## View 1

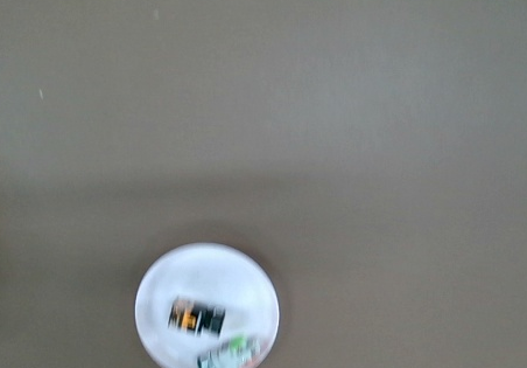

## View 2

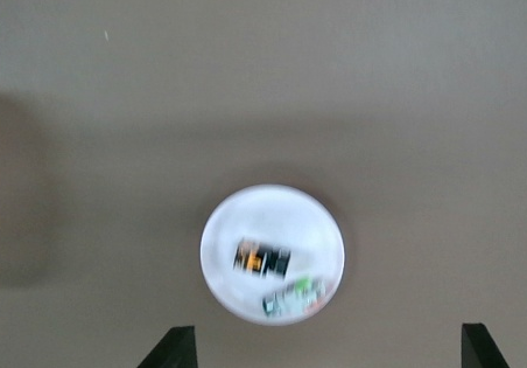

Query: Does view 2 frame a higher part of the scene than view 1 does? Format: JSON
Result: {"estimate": "no"}
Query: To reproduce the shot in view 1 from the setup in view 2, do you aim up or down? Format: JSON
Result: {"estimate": "up"}
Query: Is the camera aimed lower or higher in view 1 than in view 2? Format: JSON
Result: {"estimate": "higher"}
